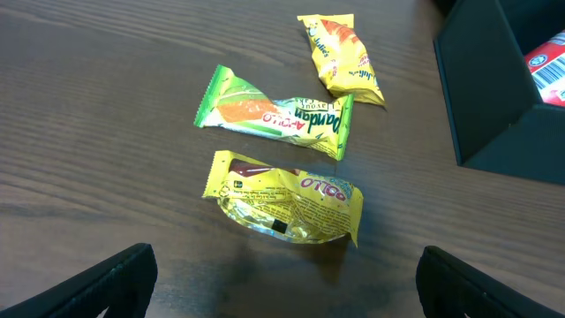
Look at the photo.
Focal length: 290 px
Quick check: how far is point [485, 152] from point [297, 252], in inches? Answer in JSON.
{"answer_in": 6.6}
Which of point [406, 270] and point [64, 99] is at the front, depth-wise? Answer in JSON.
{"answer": "point [406, 270]"}
depth of point [485, 152]
Report lengths in inches. Answer in JSON.
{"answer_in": 8.8}
How much deeper does point [58, 45] sit in the image than point [295, 165], in inches? Answer in JSON.
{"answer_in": 1.8}
What's the distance to point [297, 252] from the camera position, in inches? Answer in JSON.
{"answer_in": 7.6}
Give an estimate of the distance between point [64, 99] and point [295, 165]. Report lengths in inches. Answer in JSON.
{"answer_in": 8.0}
